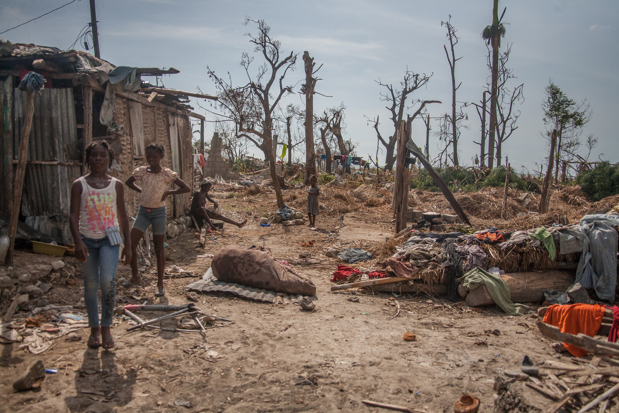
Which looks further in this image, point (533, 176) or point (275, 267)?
point (533, 176)

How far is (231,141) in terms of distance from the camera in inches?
1415

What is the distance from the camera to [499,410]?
101 inches

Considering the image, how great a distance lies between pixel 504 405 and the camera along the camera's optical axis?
2543 millimetres

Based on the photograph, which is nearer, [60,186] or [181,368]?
[181,368]

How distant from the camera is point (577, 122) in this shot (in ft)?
68.1

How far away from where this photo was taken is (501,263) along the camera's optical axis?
544cm

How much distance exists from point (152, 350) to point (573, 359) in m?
3.76

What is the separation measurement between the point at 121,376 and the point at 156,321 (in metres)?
0.92

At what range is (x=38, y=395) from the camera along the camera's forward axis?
8.16 ft

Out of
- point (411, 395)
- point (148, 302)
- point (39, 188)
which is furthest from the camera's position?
point (39, 188)

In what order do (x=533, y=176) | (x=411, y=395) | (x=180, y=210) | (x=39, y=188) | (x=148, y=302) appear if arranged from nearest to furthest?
(x=411, y=395) < (x=148, y=302) < (x=39, y=188) < (x=180, y=210) < (x=533, y=176)

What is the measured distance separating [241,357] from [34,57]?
4.74 m

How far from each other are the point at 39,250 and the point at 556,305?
6150 mm

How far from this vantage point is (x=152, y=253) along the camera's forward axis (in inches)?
252

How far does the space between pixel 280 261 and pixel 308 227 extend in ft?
16.5

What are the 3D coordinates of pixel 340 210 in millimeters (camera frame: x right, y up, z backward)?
(1101, -137, -13750)

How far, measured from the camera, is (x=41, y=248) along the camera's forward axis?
15.8ft

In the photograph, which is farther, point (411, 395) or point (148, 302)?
point (148, 302)

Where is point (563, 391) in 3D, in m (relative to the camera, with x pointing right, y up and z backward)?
(1.54, -1.12, -2.36)

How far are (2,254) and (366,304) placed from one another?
4.16 m

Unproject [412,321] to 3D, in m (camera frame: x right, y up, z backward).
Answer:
(1.19, -1.34, -4.52)

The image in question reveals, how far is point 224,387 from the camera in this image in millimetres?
2859
